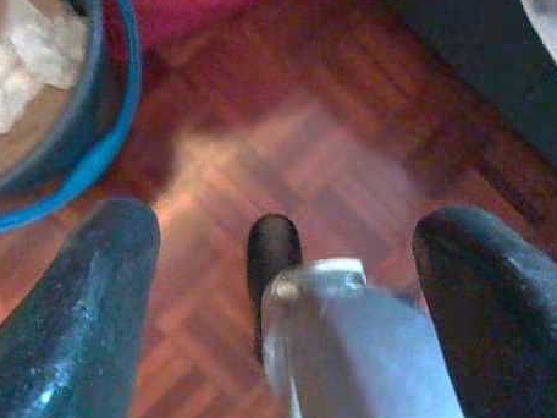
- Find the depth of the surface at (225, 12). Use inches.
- Approximately 23.8 inches.
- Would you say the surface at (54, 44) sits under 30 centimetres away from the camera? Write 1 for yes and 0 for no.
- 0
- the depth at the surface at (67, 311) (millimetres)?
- Approximately 62 millimetres.
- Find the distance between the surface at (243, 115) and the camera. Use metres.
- Approximately 0.656 metres.
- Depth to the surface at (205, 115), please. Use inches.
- Approximately 25.7 inches.
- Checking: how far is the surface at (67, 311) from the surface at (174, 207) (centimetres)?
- Approximately 59.0 centimetres.
